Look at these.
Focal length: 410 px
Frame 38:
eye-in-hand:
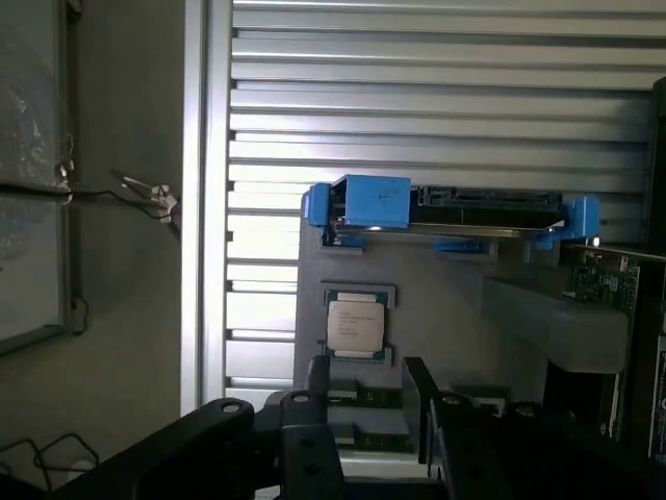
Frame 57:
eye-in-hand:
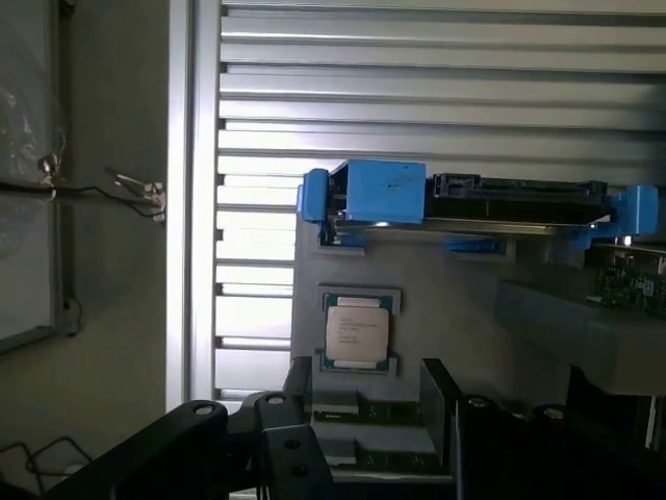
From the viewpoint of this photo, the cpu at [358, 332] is 281 mm away.
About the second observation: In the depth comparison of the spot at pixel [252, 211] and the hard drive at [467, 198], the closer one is the hard drive at [467, 198].
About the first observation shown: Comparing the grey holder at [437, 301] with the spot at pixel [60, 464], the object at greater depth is the spot at pixel [60, 464].
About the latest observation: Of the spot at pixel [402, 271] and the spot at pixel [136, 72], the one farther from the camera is the spot at pixel [136, 72].
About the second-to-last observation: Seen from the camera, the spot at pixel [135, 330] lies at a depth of 1165 mm.
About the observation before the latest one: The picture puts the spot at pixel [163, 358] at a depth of 1165 mm.
